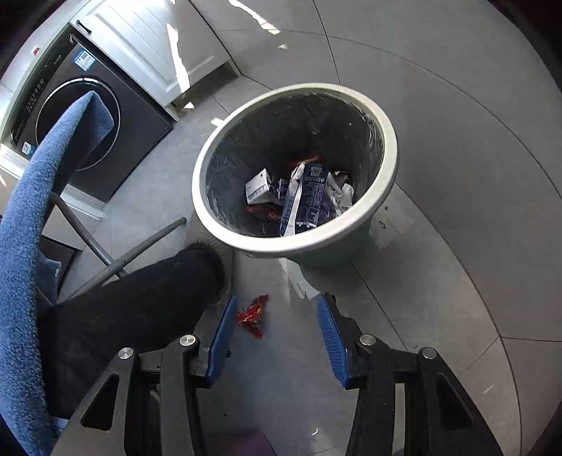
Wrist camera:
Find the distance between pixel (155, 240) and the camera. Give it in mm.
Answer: Looks like 431 mm.
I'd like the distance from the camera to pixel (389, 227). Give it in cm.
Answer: About 40.8 cm from the camera.
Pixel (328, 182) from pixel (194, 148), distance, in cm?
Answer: Close to 66.2 cm.
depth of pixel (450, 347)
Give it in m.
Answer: Around 0.289 m.
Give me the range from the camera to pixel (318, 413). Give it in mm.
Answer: About 341 mm.
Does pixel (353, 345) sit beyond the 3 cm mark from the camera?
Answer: yes
